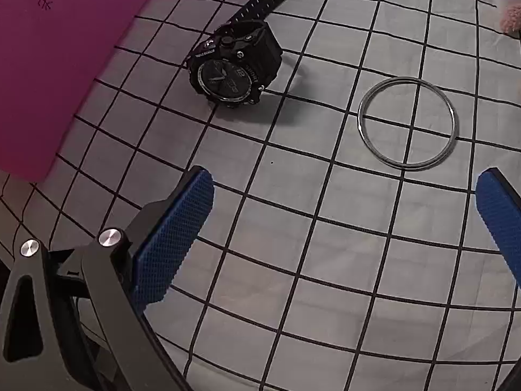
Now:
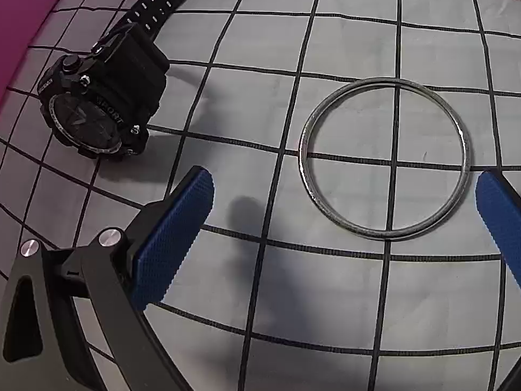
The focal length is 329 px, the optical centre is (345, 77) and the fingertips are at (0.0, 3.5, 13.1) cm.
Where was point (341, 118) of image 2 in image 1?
[384, 98]
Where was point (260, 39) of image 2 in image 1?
[335, 42]
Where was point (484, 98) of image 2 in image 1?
[471, 99]
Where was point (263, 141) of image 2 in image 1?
[336, 105]
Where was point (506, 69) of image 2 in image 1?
[489, 83]
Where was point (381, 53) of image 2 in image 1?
[411, 62]
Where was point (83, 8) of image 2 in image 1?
out of view
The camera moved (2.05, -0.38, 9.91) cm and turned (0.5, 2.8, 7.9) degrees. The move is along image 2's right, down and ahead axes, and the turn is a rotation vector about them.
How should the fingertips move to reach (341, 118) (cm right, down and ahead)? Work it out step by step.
Same point in image 1: (384, 98)
Lens distortion: small
Without the rotation = (384, 98) rotated by (-0.5, -2.8, -7.9) degrees = (371, 96)
Disparity in x = 371 − 341 = 30 px
Pixels from centre = 371 − 345 = 26 px
Depth = (focal length × move right − pixels from centre × move ahead) / disparity = (329 × 2.05 − 26 × 9.91) / 30 = (674.45 − 257.66) / 30 = 416.79 / 30 = 13.9 cm
Right of the camera = (x − centre x) × depth / focal length = (341 − 345) × 13.9 / 329 = -0.2 cm
Down from the camera = (y − centre y) × depth / focal length = (118 − 77) × 13.9 / 329 = 1.7 cm
Offset = (right, down, depth) − fingertips = (-0.2, 1.7, 13.9) − (0.0, 3.5, 13.1) = (-0.2, -1.8, 0.8) cm
Would closing now pinch that exact spot? maybe
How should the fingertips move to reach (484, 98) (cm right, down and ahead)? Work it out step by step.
Same point in image 1: (471, 99)
Lens distortion: small
Without the rotation = (471, 99) rotated by (-0.5, -2.8, -7.9) degrees = (455, 85)
Disparity in x = 455 − 484 = -29 px
Pixels from centre = 455 − 345 = 110 px
Depth = (focal length × move right − pixels from centre × move ahead) / disparity = (329 × 2.05 − 110 × 9.91) / (-29) = (674.45 − 1090.1) / (-29) = -415.65 / (-29) = 14.3 cm
Right of the camera ≈ 6.5 cm
Down from the camera ≈ 1.0 cm
Offset = (right, down, depth) − fingertips = (6.5, 1.0, 14.3) − (0.0, 3.5, 13.1) = (6.5, -2.5, 1.2) cm
Would closing now pinch that exact spot? no
